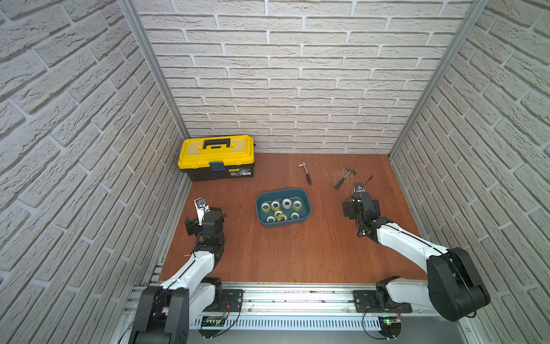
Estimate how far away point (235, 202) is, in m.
1.03
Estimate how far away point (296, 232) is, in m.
0.93
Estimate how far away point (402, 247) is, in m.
0.55
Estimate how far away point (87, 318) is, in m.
0.59
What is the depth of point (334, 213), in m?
0.99
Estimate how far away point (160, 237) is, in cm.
94.6
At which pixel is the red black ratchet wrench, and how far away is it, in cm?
(308, 178), 111.0 cm
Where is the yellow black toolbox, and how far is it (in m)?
(204, 158), 0.988 m
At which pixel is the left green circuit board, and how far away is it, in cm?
(206, 321), 73.7 cm
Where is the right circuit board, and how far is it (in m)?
(390, 326), 0.720 m
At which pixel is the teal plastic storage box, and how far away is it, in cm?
(276, 208), 97.8 cm
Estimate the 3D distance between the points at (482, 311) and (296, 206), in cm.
75.0
